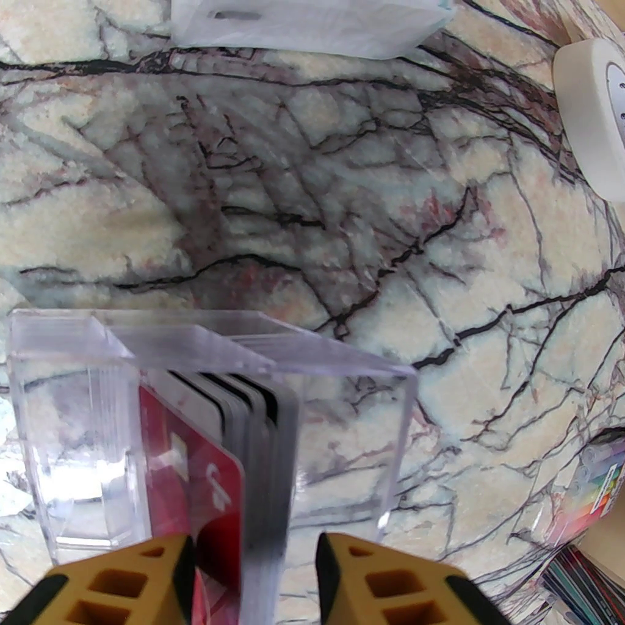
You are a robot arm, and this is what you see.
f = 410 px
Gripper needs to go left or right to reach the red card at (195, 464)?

left

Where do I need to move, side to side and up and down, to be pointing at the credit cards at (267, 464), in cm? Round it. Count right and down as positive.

(+0, -2)

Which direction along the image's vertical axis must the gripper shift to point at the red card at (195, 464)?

up

